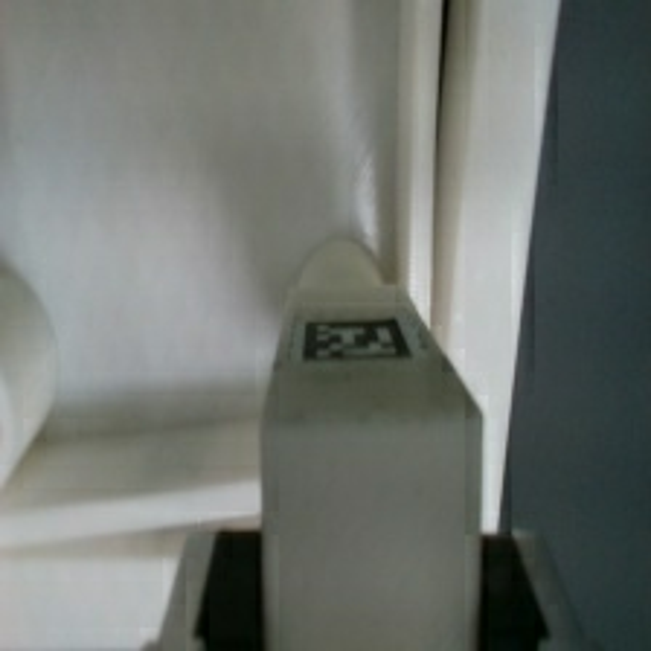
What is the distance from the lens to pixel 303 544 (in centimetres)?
6.6

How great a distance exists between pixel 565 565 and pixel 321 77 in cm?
14.6

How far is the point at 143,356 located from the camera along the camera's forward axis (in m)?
0.16

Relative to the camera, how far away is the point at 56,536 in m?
0.15

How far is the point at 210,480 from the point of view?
148 mm

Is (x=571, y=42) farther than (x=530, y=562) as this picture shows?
Yes

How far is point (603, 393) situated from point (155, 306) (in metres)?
0.16

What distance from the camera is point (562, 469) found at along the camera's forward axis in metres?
0.18

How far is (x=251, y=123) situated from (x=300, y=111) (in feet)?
0.05

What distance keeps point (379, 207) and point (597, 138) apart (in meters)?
0.07

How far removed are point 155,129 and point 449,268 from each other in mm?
95

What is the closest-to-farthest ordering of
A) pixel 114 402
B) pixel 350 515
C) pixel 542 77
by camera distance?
1. pixel 350 515
2. pixel 542 77
3. pixel 114 402

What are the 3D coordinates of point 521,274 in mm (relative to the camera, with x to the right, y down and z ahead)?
(54, -7, 131)

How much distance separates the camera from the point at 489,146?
12.4 centimetres

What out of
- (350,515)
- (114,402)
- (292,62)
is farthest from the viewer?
(114,402)

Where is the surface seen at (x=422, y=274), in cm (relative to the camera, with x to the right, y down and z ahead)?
(2.7, -0.8, 13.5)

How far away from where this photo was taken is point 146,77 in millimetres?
144

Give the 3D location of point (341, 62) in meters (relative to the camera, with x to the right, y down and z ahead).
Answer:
(0.004, -0.046, 0.144)

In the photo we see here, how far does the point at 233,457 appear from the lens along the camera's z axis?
15.5 centimetres

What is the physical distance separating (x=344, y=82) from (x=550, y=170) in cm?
7.2

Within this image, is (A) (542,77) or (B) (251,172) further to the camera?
(B) (251,172)

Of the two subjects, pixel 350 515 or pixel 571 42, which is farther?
pixel 571 42

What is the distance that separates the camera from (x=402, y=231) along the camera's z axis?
153 millimetres
